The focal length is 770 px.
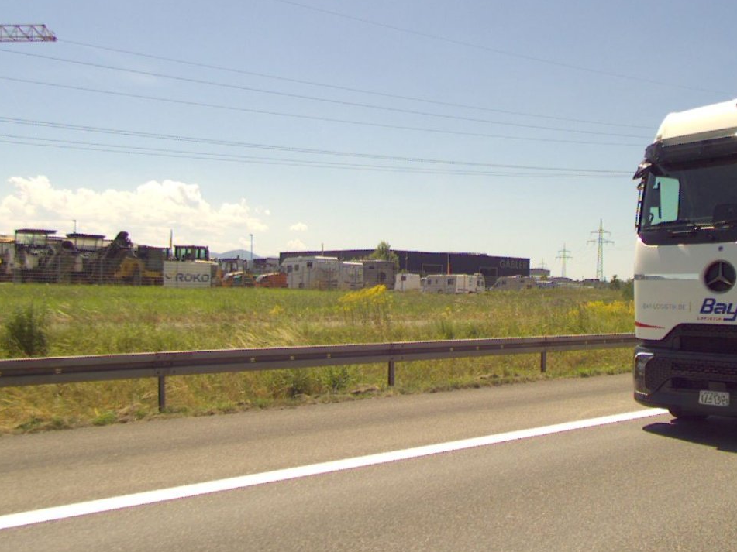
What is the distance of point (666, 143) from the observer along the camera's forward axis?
9.11 m

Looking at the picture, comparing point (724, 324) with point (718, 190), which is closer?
point (724, 324)

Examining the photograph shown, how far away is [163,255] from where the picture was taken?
177ft

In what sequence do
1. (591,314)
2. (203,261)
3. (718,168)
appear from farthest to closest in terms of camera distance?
(203,261)
(591,314)
(718,168)

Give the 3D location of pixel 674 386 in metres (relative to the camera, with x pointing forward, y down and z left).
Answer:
(8.73, 1.23, -3.51)

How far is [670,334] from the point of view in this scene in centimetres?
878

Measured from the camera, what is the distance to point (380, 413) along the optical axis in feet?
31.8

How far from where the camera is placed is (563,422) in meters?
9.33

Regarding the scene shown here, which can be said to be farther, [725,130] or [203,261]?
[203,261]

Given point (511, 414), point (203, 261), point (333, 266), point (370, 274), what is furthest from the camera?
point (370, 274)

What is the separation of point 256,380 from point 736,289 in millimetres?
7769

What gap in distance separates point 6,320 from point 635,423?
972 centimetres

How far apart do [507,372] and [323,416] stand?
19.9 feet

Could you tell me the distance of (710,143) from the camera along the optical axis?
28.7 ft

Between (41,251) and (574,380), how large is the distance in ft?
152

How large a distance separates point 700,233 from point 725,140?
1.05 meters

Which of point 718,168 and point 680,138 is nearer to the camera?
point 680,138

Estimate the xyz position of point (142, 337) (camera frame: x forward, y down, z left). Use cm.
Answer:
(1392, 108, 407)

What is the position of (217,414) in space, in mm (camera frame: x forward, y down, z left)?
(9516, 1659, 1872)

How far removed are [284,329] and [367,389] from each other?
14.6ft

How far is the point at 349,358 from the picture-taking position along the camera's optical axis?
11.9 m

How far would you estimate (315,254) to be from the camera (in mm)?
62672

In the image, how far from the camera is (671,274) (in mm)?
8758
